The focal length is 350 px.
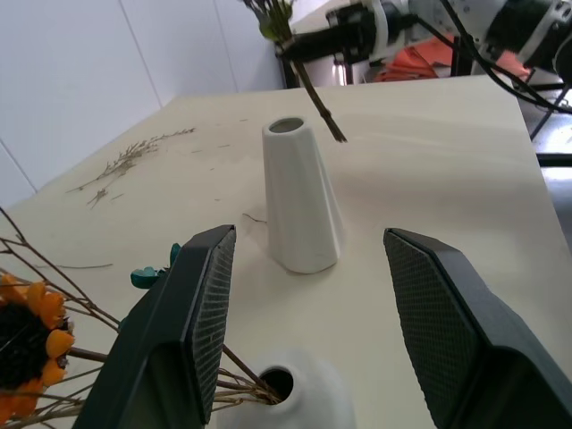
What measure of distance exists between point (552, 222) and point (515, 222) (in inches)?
1.21

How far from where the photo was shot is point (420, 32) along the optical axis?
0.369m

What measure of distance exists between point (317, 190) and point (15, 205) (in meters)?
0.593

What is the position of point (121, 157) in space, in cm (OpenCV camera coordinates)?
(-32.4, -11.2, 69.4)

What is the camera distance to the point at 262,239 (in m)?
0.393

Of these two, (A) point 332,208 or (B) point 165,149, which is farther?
(B) point 165,149

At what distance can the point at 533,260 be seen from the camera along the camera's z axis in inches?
11.90

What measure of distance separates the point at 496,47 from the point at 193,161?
0.458m

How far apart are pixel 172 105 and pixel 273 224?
0.767m

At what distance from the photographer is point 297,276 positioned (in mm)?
340

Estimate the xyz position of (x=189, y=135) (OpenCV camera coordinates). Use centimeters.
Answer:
(-19.9, -16.2, 72.7)

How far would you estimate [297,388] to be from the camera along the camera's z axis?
0.149 meters

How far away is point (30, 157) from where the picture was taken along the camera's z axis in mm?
639

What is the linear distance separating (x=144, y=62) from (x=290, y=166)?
0.787m

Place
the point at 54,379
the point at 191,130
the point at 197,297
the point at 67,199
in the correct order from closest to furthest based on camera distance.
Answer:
the point at 197,297, the point at 54,379, the point at 67,199, the point at 191,130

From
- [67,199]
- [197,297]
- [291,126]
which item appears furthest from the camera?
[67,199]

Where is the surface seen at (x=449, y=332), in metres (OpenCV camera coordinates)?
(0.031, 0.023, 0.068)

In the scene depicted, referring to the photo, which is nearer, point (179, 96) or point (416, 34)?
point (416, 34)

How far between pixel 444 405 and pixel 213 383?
0.156 feet

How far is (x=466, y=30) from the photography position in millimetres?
340

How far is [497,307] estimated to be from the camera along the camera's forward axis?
6.5 centimetres

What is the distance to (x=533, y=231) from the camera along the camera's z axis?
329mm

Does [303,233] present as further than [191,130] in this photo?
No
